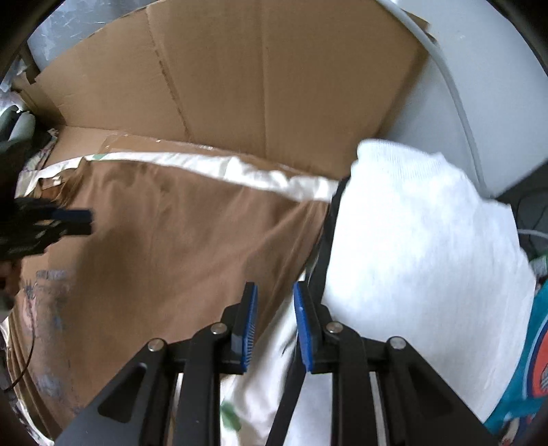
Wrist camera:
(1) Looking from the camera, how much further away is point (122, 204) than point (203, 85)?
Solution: 3.3 in
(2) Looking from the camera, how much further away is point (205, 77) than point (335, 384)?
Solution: 4.5 in
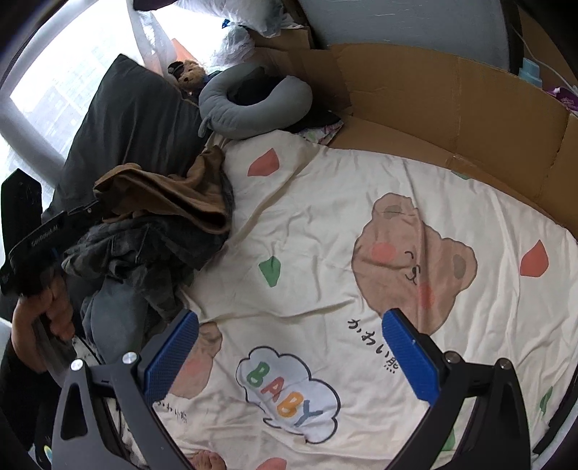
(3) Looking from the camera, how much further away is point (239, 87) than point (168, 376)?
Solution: 14.8 in
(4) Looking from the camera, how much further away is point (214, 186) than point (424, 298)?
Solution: 8.7 in
